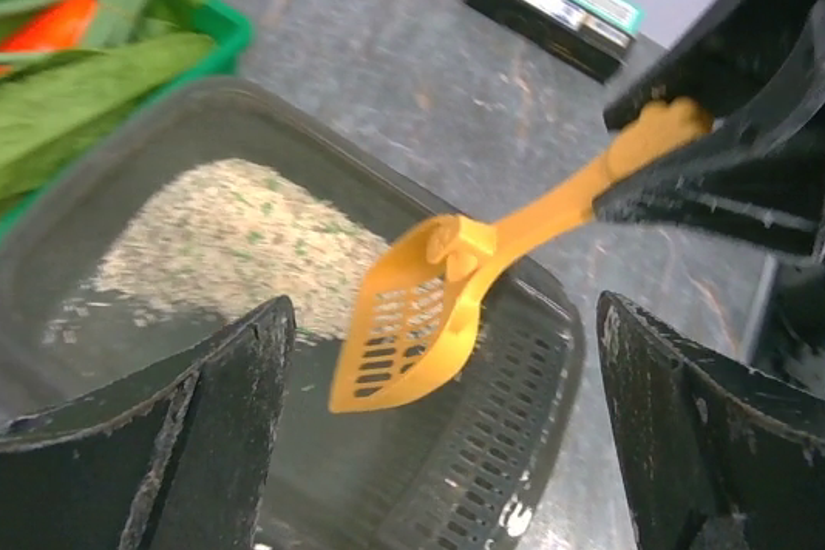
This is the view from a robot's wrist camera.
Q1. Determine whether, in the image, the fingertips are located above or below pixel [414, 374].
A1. above

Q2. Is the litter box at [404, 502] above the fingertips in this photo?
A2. no

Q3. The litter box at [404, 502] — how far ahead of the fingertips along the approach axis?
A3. 1.0 in

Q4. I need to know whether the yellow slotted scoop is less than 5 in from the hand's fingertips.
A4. no

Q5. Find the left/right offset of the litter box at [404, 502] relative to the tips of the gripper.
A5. left by 1.0 in

